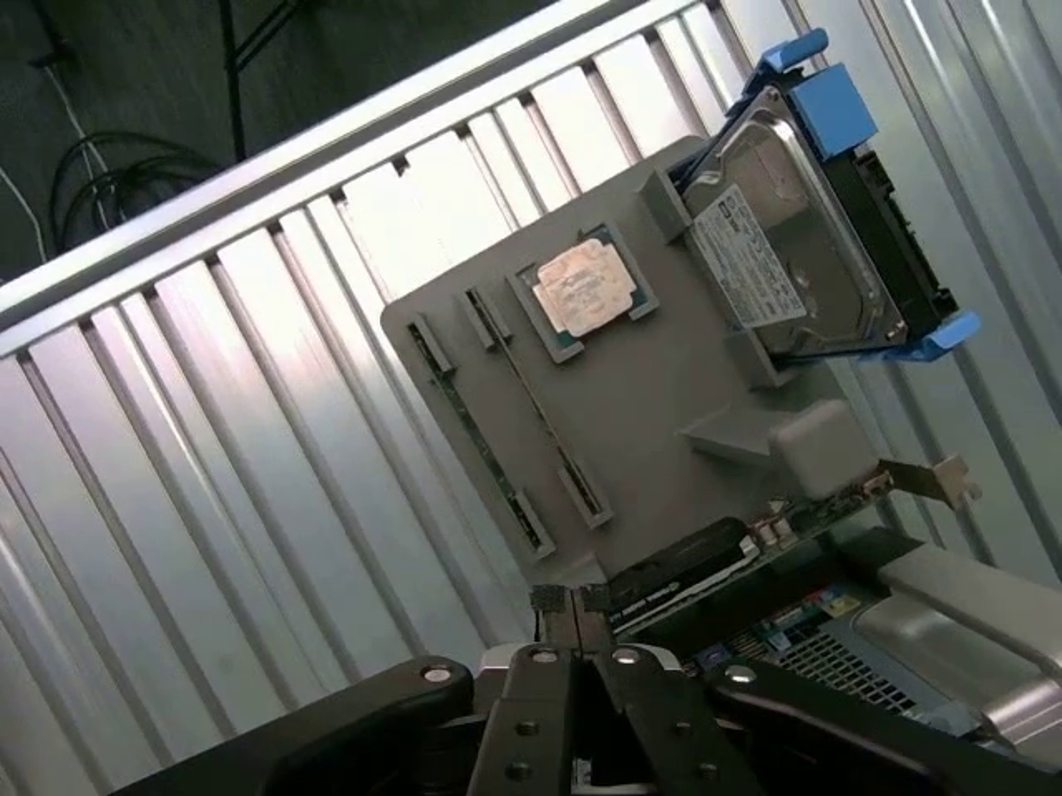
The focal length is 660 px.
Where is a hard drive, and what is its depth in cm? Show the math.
Position in the image: (805, 247)
Edges: (739, 118), (862, 350)
Apparent span = sqrt((862 - 739)^2 + (350 - 118)^2) = 263 px
Actual span: about 10.0 cm
Distance from the camera = focal length * actual span / apparent span = 660 * 10.0 / 263 = 25.1 cm
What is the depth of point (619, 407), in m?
0.36
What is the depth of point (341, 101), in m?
1.16
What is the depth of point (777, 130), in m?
0.22
